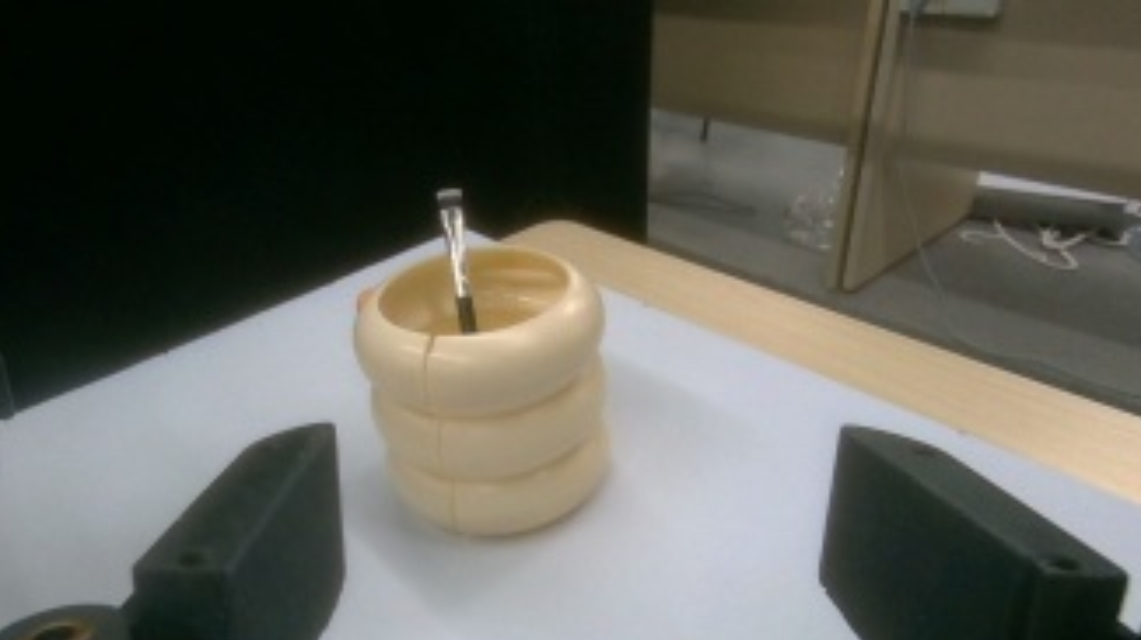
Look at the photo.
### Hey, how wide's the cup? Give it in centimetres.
9.5

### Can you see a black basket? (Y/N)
N

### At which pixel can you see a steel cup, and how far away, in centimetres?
not visible

